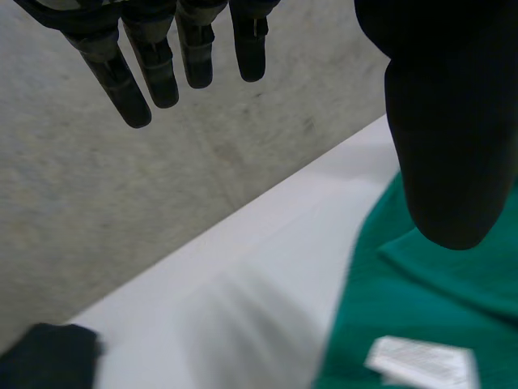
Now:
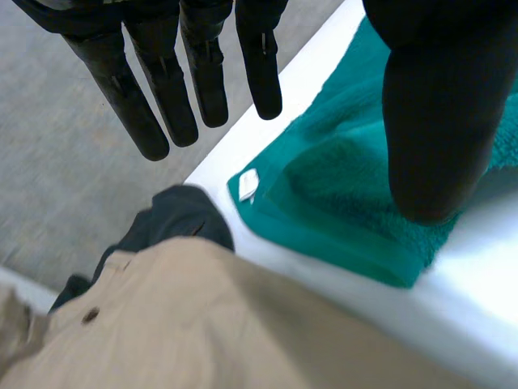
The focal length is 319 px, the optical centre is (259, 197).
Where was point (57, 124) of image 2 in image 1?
out of view
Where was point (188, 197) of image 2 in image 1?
[67, 355]
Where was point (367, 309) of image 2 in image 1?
out of view
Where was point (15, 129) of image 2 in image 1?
out of view
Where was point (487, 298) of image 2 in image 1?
out of view
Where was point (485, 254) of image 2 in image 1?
out of view
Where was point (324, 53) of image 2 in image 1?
[289, 205]
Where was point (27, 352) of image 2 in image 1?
out of view
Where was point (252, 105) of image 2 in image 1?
[204, 233]
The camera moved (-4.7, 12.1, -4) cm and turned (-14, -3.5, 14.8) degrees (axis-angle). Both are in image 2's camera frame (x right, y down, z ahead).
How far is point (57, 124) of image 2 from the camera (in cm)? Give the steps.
Match in image 1: out of view, so can't triangulate
Depth ≈ 49.9 cm
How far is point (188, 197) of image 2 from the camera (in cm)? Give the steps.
Match in image 1: (67, 355)
Lens distortion: small
Without the rotation = (67, 355) rotated by (14, 3.5, -14.8) degrees = (140, 299)
Parallax in y = 299 - 197 = 102 px
Pixels from centre = 299 - 197 = 102 px
Depth = (focal length × move down - pixels from centre × move ahead) / parallax = (319 × 12.1 - 102 × (-4)) / 102 = (3859.9 - (-408)) / 102 = 4267.9 / 102 = 41.8 cm
